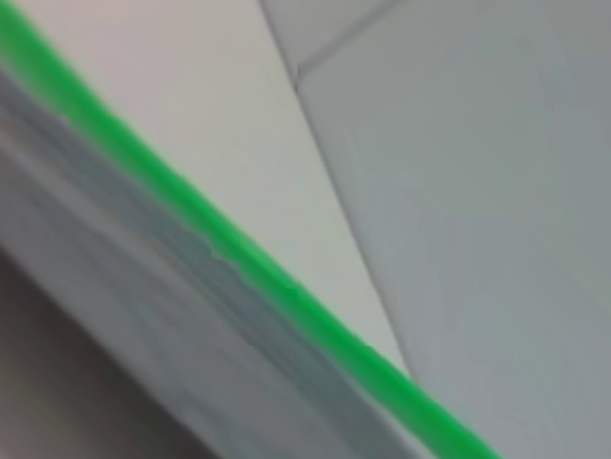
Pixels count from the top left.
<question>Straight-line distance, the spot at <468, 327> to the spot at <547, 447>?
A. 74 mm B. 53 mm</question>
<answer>A.</answer>
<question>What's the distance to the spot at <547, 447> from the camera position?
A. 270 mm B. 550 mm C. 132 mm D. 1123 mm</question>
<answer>B.</answer>
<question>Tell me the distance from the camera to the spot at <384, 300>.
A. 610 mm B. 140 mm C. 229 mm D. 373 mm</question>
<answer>A.</answer>
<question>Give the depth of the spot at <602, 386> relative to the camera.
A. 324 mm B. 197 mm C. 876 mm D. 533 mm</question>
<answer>D.</answer>
